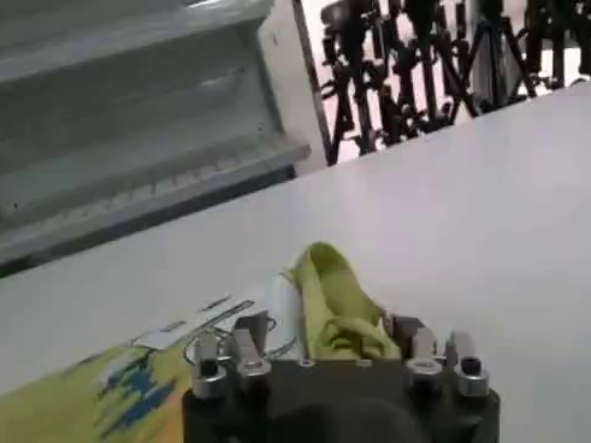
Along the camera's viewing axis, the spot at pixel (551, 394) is 18.9 cm out.
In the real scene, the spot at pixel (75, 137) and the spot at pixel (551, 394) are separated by 133.4 cm, point to point.
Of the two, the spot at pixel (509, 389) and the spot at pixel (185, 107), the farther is the spot at pixel (185, 107).
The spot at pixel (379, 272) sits 32.3 cm from the camera.
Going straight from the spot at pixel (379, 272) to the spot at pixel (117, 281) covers 29.0 cm.
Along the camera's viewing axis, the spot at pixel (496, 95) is 139.7 cm out.
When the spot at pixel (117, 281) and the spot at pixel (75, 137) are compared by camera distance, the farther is the spot at pixel (75, 137).
